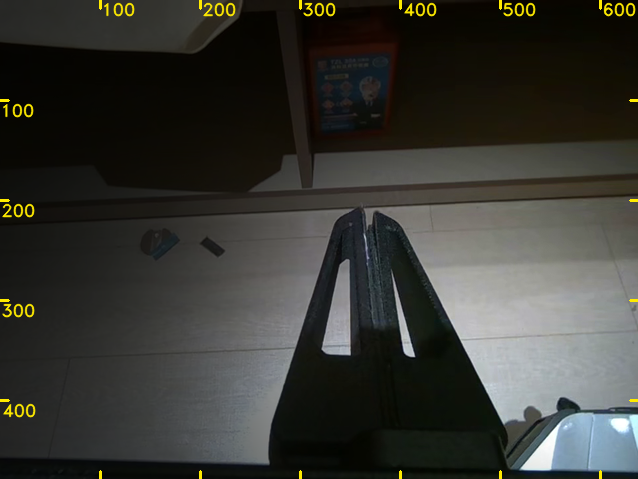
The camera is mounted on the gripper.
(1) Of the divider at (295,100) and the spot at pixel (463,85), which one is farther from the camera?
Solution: The spot at pixel (463,85).
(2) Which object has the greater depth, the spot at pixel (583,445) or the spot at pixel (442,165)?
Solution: The spot at pixel (442,165).
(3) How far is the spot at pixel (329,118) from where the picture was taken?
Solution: About 74.0 cm.
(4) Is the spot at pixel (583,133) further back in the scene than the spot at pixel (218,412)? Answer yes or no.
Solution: Yes.
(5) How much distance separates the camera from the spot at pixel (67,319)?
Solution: About 73.9 cm.
